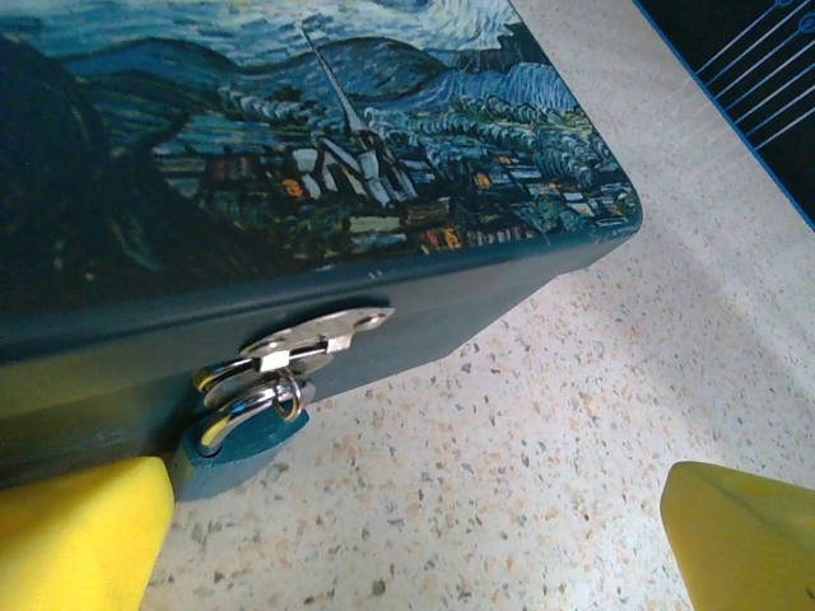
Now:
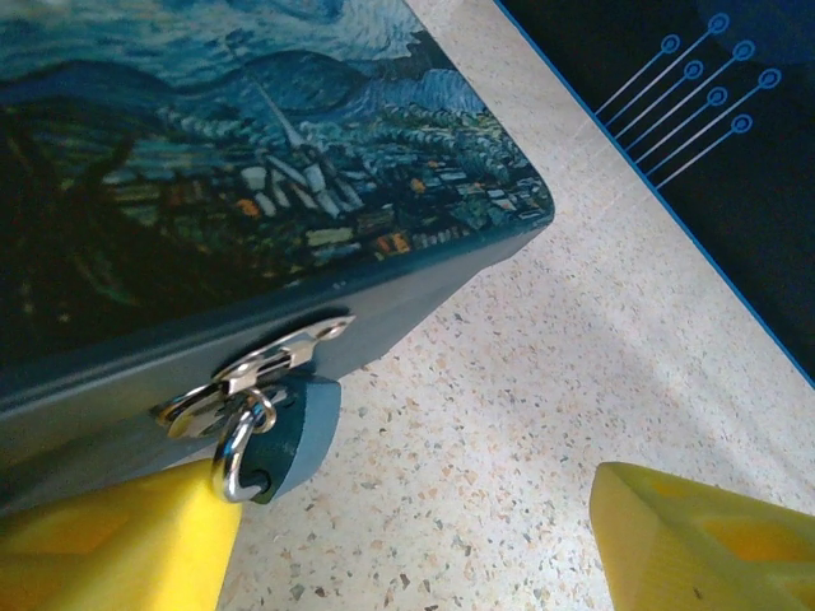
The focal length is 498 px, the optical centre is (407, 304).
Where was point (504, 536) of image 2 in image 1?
[558, 350]
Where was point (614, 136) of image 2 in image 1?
[714, 96]
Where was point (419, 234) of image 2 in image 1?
moved
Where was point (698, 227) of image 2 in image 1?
[799, 189]
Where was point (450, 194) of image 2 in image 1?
moved
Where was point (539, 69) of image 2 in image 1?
[639, 24]
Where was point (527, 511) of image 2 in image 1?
[580, 342]
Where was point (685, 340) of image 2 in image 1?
[761, 275]
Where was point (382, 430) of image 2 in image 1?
hidden
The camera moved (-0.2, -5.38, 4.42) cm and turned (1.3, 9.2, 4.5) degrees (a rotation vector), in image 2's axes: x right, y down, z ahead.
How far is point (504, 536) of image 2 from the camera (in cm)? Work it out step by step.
Match in image 1: (558, 350)
Lens distortion: small
Without the rotation = (558, 350) rotated by (-1.3, -9.2, -4.5) degrees = (478, 351)
Parallax in y = 351 - 536 = -185 px
Pixels from centre = 351 - 304 = 47 px
Depth = (focal length * move down - pixels from centre * move ahead) / parallax = (498 * (-5.38) - 47 * 4.42) / (-185) = (-2679.24 - 207.74) / (-185) = -2886.98 / (-185) = 15.6 cm
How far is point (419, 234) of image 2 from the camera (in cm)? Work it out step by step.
Match in image 1: it moved, so can't triangulate
Depth by eye ~ 7.8 cm
